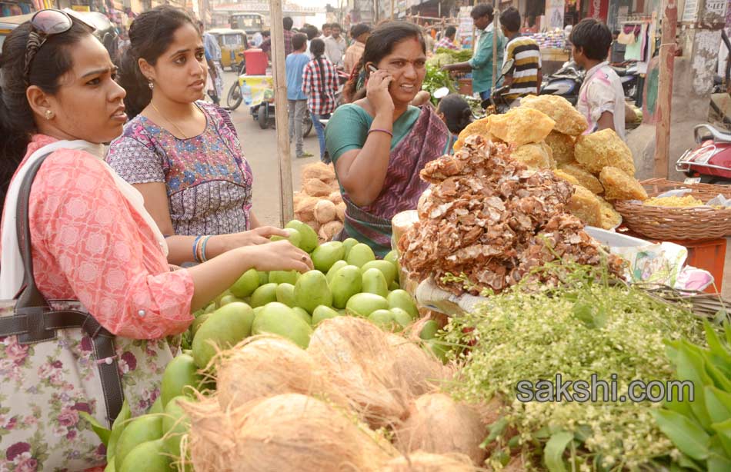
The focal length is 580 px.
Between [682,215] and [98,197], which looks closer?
[98,197]

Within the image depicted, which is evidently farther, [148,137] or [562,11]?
[562,11]

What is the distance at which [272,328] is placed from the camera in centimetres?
147

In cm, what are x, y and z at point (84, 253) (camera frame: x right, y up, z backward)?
(-67, -4, -137)

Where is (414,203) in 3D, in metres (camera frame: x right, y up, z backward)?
(0.25, 0.17, -2.96)

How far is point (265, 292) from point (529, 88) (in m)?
5.81

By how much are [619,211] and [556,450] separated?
260 centimetres

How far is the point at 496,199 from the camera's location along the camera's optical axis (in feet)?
5.36

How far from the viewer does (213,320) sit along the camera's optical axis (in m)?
1.51

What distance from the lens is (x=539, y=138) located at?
111 inches

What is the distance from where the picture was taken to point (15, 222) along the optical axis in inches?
55.4

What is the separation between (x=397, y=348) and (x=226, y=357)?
0.40 metres

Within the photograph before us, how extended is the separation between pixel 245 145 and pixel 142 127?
33.4 ft

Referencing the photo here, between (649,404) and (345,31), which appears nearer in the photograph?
(649,404)

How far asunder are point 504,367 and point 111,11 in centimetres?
2182

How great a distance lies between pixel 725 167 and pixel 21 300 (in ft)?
19.7

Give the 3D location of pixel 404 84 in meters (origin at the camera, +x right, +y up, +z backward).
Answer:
(0.20, 0.78, -2.95)

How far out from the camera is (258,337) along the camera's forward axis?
1.26 m

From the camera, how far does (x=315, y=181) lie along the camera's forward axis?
237 inches

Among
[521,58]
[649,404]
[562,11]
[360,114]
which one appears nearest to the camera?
[649,404]

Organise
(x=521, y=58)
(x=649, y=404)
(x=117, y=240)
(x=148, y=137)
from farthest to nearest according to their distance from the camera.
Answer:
1. (x=521, y=58)
2. (x=148, y=137)
3. (x=117, y=240)
4. (x=649, y=404)

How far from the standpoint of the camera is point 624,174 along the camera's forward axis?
3162mm

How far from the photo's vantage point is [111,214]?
1.41 m
